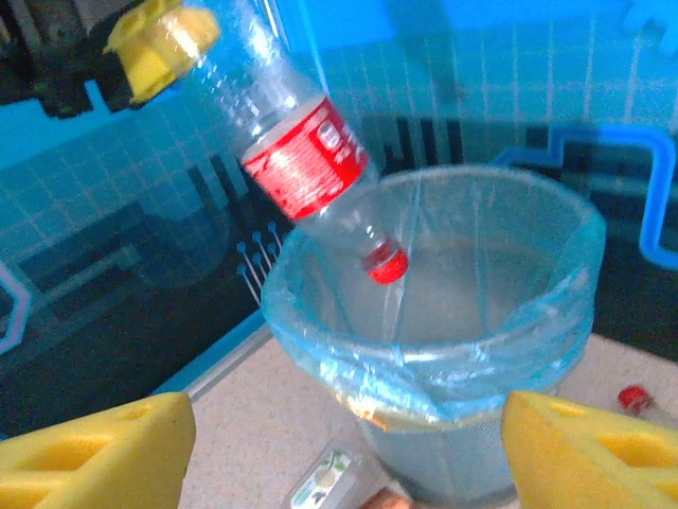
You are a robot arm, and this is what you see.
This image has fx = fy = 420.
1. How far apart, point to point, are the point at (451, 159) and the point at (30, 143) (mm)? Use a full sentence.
The point at (451, 159) and the point at (30, 143) sit about 549 mm from each other.
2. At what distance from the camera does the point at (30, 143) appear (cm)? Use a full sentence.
The z-distance from the camera to the point at (30, 143) is 51 cm.
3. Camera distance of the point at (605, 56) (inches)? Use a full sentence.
In camera coordinates, the point at (605, 56) has a depth of 15 in.
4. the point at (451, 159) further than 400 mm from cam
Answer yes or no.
yes
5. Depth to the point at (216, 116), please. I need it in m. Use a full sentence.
The point at (216, 116) appears at a camera distance of 0.23 m.
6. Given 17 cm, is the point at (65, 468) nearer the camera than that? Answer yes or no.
yes
